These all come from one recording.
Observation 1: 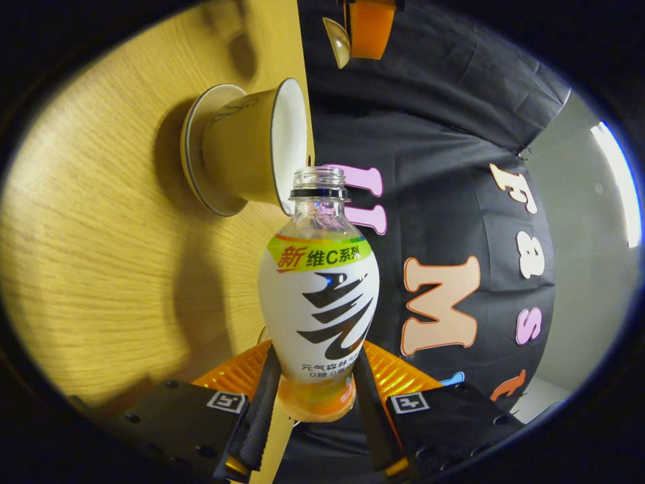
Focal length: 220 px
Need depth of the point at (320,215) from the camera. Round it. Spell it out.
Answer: ten centimetres
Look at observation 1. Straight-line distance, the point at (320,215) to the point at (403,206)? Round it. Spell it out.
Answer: seventy-five centimetres
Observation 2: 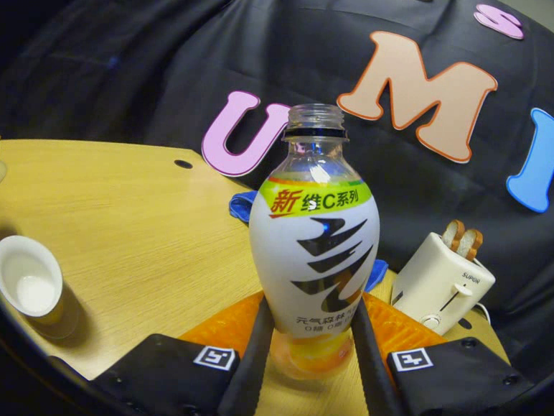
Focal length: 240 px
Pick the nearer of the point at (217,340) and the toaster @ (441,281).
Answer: the point at (217,340)
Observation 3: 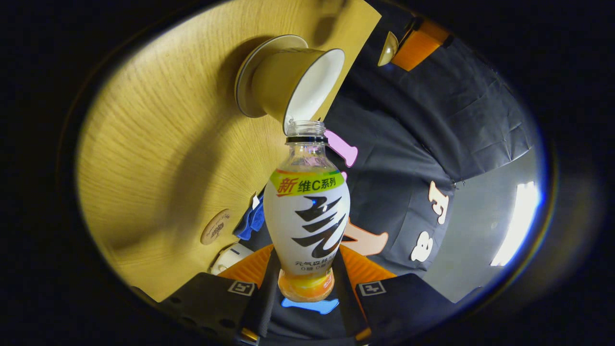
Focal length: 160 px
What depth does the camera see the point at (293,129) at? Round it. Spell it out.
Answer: ten centimetres
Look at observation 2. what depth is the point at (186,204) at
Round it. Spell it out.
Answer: fifty centimetres
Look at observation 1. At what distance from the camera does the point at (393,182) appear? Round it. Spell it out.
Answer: seventy-seven centimetres
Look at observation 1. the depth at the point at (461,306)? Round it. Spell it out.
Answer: sixty-seven centimetres
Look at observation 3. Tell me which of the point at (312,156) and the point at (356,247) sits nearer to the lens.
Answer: the point at (312,156)
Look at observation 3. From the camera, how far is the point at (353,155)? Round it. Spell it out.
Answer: seventy-eight centimetres
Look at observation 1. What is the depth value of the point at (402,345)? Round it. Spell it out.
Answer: sixty-three centimetres
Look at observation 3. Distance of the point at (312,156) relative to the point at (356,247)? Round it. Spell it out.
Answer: seventy-eight centimetres
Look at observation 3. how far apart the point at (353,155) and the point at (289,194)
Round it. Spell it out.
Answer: seventy-six centimetres
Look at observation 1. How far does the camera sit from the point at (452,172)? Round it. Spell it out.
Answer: seventy-five centimetres
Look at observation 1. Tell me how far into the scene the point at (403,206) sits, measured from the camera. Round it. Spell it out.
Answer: seventy-seven centimetres
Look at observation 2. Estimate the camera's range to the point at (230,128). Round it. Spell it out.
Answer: seventy-one centimetres
